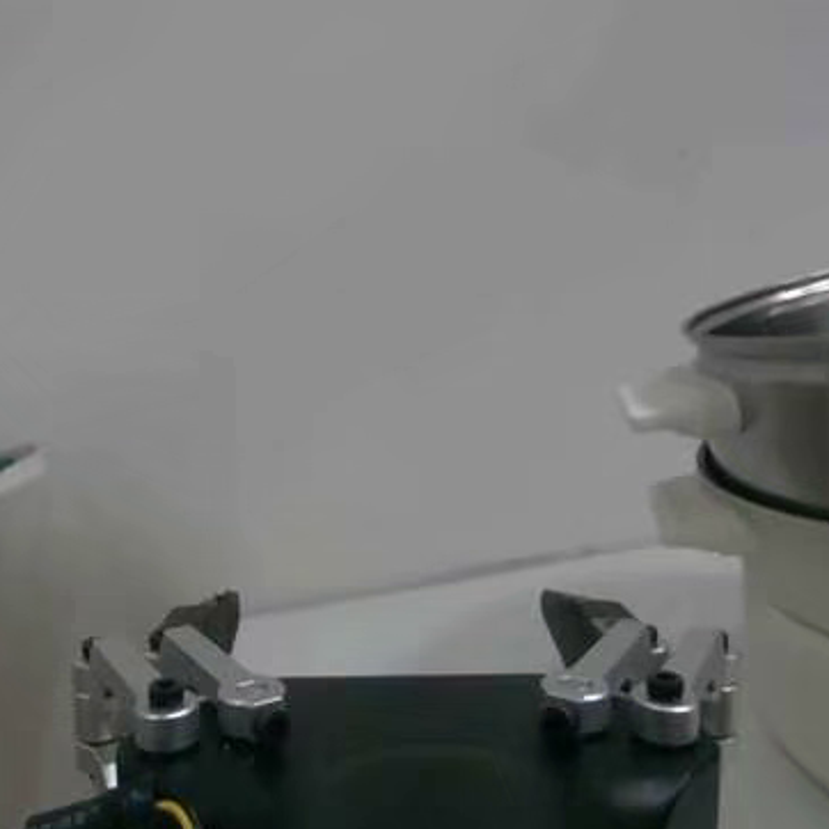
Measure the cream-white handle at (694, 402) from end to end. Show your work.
Real span: about 6.1 cm
Opposite edges: (619, 392), (741, 409)
Apparent span = sqrt((741 - 619)^2 + (409 - 392)^2) = 123 px
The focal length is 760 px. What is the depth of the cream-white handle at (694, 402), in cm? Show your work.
Depth = focal length * real span / apparent span = 760 * 6.1 / 123 = 37.7 cm
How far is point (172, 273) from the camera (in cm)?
71.4
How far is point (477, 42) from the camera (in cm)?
63.1
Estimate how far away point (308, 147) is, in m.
0.671
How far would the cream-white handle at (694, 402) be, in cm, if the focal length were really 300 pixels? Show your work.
Depth = focal length * real span / apparent span = 300 * 6.1 / 123 = 14.9 cm
